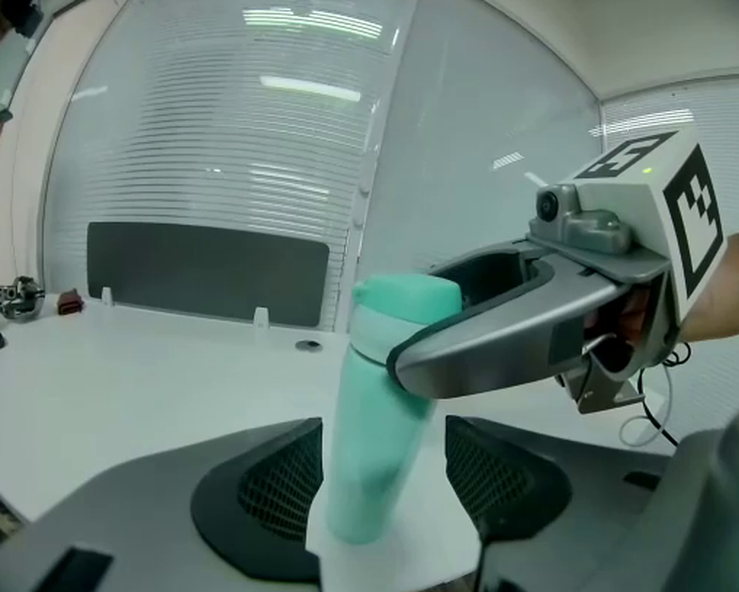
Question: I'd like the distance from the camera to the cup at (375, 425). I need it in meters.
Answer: About 0.11 meters from the camera.

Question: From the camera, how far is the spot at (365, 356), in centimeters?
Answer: 11 centimeters from the camera.

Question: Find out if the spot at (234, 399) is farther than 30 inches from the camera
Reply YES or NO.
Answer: NO

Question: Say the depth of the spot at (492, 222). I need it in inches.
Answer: Estimated at 28 inches.

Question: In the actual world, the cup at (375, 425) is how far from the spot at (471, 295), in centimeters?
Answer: Close to 10 centimeters.

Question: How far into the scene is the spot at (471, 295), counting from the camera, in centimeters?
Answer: The spot at (471, 295) sits about 14 centimeters away.

